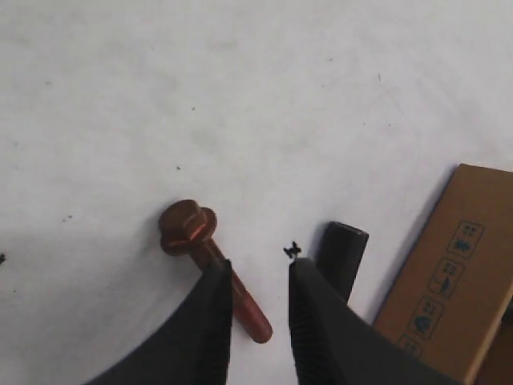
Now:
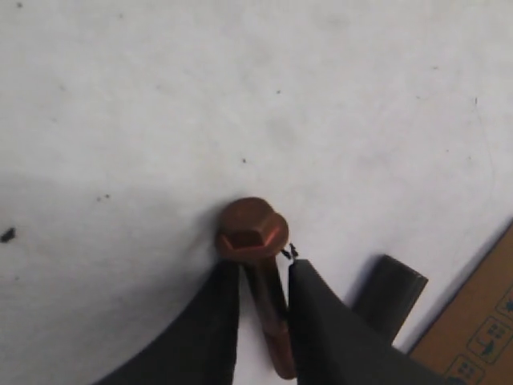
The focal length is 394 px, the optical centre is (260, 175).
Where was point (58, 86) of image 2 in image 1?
[11, 142]
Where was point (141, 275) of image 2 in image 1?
[114, 274]
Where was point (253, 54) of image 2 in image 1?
[162, 84]
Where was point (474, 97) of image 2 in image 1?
[377, 74]
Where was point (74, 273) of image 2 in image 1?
[59, 281]
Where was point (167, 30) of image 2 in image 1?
[86, 83]
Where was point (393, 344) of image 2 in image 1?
[367, 299]
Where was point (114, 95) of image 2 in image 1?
[56, 140]
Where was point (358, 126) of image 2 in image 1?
[272, 120]
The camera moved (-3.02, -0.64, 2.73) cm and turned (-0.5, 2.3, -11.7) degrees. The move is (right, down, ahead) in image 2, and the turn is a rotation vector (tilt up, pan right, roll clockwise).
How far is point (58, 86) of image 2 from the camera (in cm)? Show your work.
Match in image 1: (11, 142)
Lens distortion: small
Without the rotation = (11, 142) rotated by (0.5, -2.3, 11.7) degrees = (1, 85)
Shift in x = 1 - 58 = -57 px
Pixels from centre = 1 - 260 = -259 px
Depth = (focal length * move right - pixels from centre * move ahead) / shift = (394 * (-3.02) - (-259) * 2.73) / (-57) = (-1189.88 - (-707.07)) / (-57) = -482.81 / (-57) = 8.5 cm
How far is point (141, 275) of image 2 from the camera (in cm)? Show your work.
Match in image 1: (114, 274)
Lens distortion: small
Without the rotation = (114, 274) rotated by (0.5, -2.3, 11.7) degrees = (79, 238)
Shift in x = 79 - 141 = -62 px
Pixels from centre = 79 - 260 = -181 px
Depth = (focal length * move right - pixels from centre * move ahead) / shift = (394 * (-3.02) - (-181) * 2.73) / (-62) = (-1189.88 - (-494.13)) / (-62) = -695.75 / (-62) = 11.2 cm
